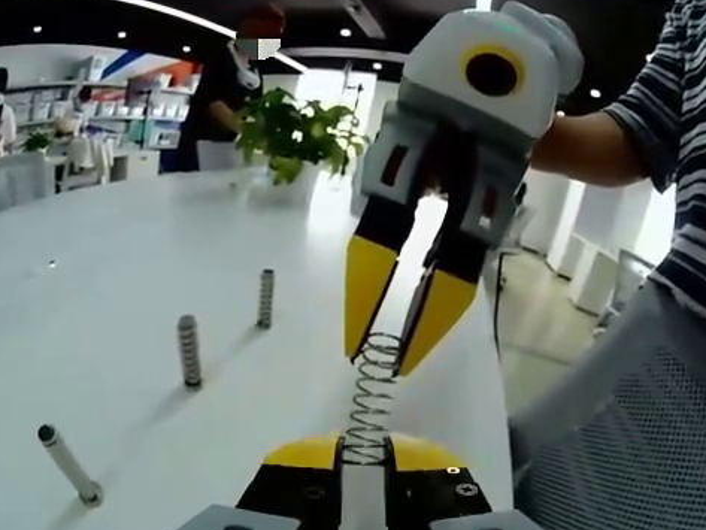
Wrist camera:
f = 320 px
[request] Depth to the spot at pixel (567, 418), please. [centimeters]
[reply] approximately 18.3 cm
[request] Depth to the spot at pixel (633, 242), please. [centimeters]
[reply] approximately 307.4 cm
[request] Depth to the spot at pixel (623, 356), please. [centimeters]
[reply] approximately 16.2 cm
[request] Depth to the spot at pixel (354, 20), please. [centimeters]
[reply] approximately 354.2 cm
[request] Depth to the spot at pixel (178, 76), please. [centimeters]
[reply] approximately 397.5 cm
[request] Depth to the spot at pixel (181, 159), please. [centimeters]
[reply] approximately 131.3 cm
